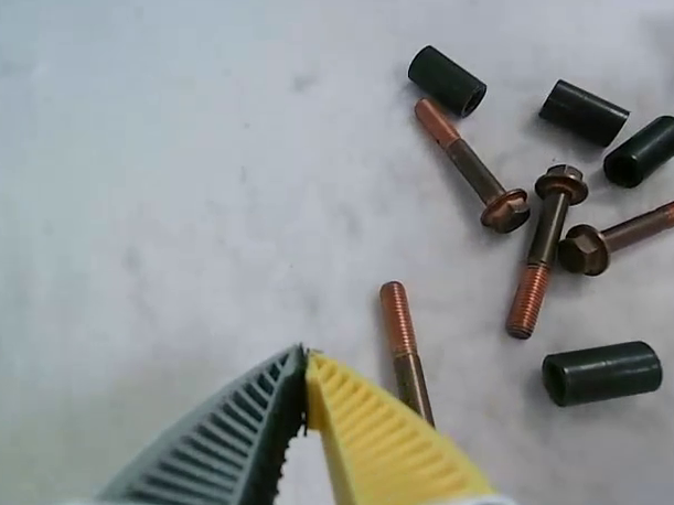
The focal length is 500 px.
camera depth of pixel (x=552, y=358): 181 mm
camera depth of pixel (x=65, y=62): 280 mm
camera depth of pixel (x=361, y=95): 258 mm
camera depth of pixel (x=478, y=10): 273 mm
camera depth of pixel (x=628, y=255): 208 mm
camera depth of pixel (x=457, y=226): 220 mm
